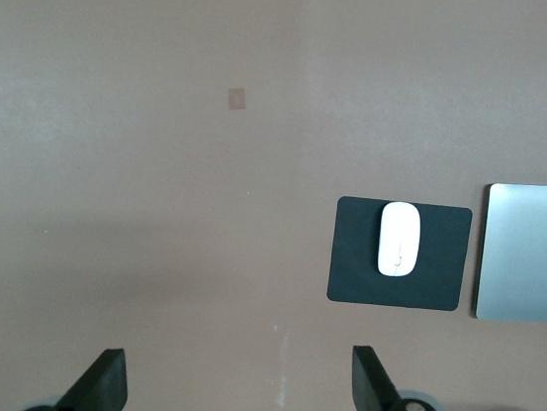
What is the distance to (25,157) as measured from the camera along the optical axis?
55.2 cm

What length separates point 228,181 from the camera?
0.567 meters

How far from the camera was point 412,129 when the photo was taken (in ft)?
1.866

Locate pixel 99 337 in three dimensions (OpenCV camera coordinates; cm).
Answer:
(-27.2, 20.5, 58.6)

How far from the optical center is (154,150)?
1.830ft

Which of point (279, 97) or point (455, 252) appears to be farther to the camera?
point (455, 252)

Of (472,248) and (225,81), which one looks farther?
(472,248)

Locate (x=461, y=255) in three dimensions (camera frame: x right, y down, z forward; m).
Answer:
(0.289, 0.076, 0.593)

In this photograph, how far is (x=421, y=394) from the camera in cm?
61.6

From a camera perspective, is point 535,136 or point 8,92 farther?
point 535,136

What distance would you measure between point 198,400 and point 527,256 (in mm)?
560

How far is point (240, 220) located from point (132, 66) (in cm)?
27.0

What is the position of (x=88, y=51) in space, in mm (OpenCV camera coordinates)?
(-264, -220, 538)

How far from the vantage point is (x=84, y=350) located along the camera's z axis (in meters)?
0.588

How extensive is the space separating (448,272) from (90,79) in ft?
1.991

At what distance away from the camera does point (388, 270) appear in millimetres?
576

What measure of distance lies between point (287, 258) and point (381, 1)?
0.395 metres

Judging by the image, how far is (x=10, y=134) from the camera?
547mm

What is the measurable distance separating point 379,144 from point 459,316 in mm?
300

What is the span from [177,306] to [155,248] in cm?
9.7

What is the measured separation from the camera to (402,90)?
1.842 feet
